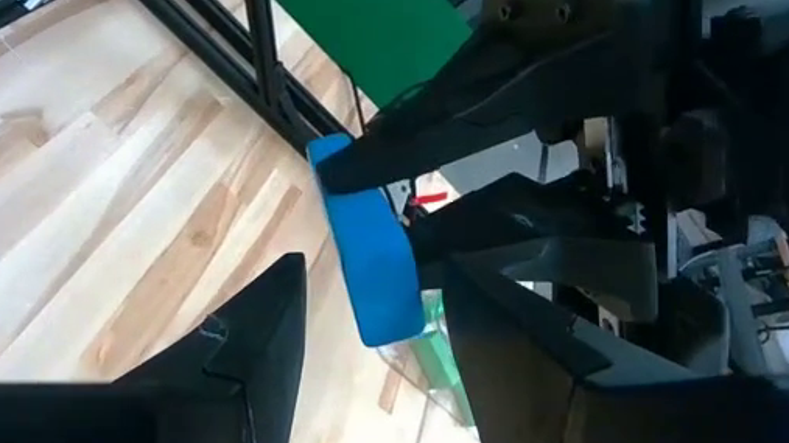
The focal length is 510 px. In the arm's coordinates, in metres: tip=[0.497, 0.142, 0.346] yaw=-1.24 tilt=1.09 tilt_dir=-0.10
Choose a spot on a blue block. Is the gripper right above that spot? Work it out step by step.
Blue block: pixel (366, 229)
Going straight down, the gripper lands at: (387, 277)
Error right in the picture ≈ -0.006 m
Error up in the picture ≈ 0.010 m
Picture right, in the arm's axes = (cos(yaw), sin(yaw)) = (cos(-1.24), sin(-1.24)) = (0.325, -0.946)
Picture up, in the arm's axes = (-sin(yaw), cos(yaw)) = (0.946, 0.325)
Move = error right × picture right + error up × picture up = -0.006 × (0.325, -0.946) + 0.010 × (0.946, 0.325) = (0.008, 0.009) m
New position = tip + move = (0.497, 0.142) + (0.008, 0.009) = (0.505, 0.151) m
Distance to move = √(0.008² + 0.009²) = 0.012 m
Lined up (within 0.02 m)? 0.012 < 0.02, so yes
